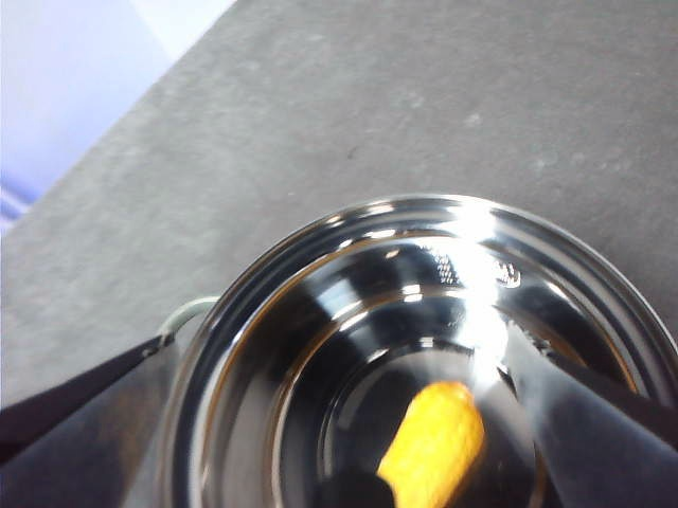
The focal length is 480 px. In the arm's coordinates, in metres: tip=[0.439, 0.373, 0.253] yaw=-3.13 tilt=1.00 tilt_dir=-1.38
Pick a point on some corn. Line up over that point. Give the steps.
Corn: pixel (432, 445)
Going straight down, the gripper lands at: (416, 451)
Error right in the picture ≈ 0.009 m
Error up in the picture ≈ 0.003 m
Picture right, in the arm's axes = (cos(yaw), sin(yaw)) = (cos(-3.13), sin(-3.13)) = (-1.000, -0.012)
Picture up, in the arm's axes = (-sin(yaw), cos(yaw)) = (0.012, -1.000)
Move = error right * picture right + error up * picture up = 0.009 * (-1.000, -0.012) + 0.003 * (0.012, -1.000) = (-0.009, -0.003) m
New position = tip + move = (0.439, 0.373) + (-0.009, -0.003) = (0.430, 0.370) m
Distance to move = sqrt((-0.009)^2 + (-0.003)^2) = 0.009 m
Lined up already (within 0.02 m)? 0.009 < 0.02, so yes
